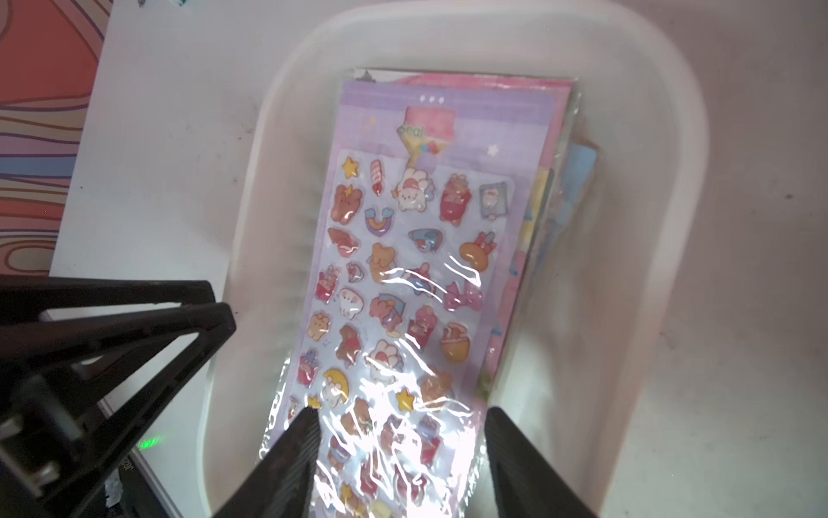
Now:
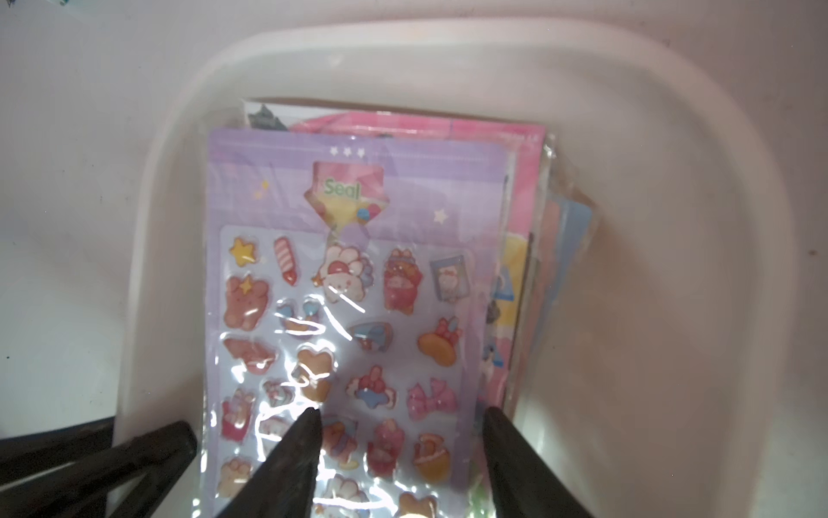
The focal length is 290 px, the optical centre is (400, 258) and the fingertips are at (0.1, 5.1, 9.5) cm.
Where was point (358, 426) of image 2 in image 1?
[405, 306]
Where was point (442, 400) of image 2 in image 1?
[471, 298]
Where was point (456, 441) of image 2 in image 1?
[477, 333]
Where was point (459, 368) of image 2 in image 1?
[489, 274]
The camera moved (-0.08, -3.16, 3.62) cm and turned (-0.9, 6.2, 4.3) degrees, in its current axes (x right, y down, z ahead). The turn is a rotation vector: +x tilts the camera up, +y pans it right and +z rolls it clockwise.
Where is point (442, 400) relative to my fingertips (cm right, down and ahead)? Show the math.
Match in image 1: (471, 298)
Lens distortion: small
Corrected for the turn = (471, 298) rotated by (0.9, -6.2, -4.3) degrees = (441, 288)
Shift in y = 288 - 400 = -112 px
Pixels from centre = 288 - 258 = 30 px
Depth = (focal length * move down - pixels from centre * move ahead) / shift = (290 * (-3.16) - 30 * 3.62) / (-112) = (-916.4 - 108.6) / (-112) = -1025 / (-112) = 9.2 cm
Right of the camera: about 1.3 cm
Down from the camera: about 4.2 cm
From the fingertips = (right, down, depth) - fingertips = (1.3, 4.2, 9.2) - (0.1, 5.1, 9.5) = (1.2, -0.9, -0.3) cm
Would closing now pinch that exact spot? yes
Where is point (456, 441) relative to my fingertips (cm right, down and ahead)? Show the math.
Match in image 1: (477, 333)
Lens distortion: small
Corrected for the turn = (477, 333) rotated by (0.9, -6.2, -4.3) degrees = (449, 322)
Shift in y = 322 - 441 = -119 px
Pixels from centre = 322 - 258 = 64 px
Depth = (focal length * move down - pixels from centre * move ahead) / shift = (290 * (-3.16) - 64 * 3.62) / (-119) = (-916.4 - 231.68) / (-119) = -1148.08 / (-119) = 9.6 cm
Right of the camera: about 1.9 cm
Down from the camera: about 5.7 cm
From the fingertips = (right, down, depth) - fingertips = (1.9, 5.7, 9.6) - (0.1, 5.1, 9.5) = (1.8, 0.6, 0.1) cm
Would closing now pinch that exact spot? yes
